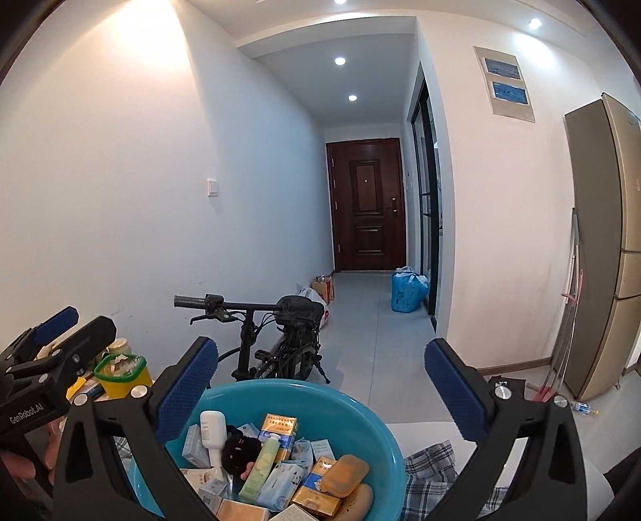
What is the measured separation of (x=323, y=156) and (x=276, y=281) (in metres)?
2.409

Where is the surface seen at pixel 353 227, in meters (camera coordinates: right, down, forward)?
(0.563, -0.661, 3.948)

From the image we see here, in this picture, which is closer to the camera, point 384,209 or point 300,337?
point 300,337

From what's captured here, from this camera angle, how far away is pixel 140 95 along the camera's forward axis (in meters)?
0.612

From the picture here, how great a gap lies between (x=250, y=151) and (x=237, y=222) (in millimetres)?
530

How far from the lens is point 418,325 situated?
214.4 cm

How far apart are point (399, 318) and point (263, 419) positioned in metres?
2.198

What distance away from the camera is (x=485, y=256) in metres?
1.137

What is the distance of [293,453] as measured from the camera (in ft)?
0.940

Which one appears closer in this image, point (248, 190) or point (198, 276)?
point (198, 276)

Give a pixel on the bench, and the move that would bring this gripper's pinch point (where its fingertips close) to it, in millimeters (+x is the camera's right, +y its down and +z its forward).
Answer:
[425, 435], offset (179, 248, 189)

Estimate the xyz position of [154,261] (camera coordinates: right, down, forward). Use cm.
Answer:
(-66.6, -2.4, 83.8)

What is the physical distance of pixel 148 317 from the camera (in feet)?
2.617

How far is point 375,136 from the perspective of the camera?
3470mm

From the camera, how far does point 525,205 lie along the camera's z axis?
3.258 ft

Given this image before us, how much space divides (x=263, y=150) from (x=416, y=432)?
6.294 ft

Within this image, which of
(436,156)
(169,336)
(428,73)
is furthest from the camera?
(436,156)

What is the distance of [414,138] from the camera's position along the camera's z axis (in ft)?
8.332
